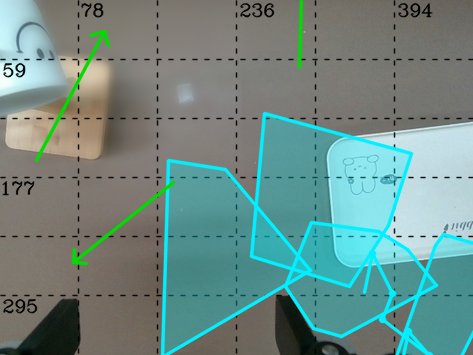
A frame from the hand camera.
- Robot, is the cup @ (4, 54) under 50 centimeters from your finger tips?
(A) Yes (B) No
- (A) Yes
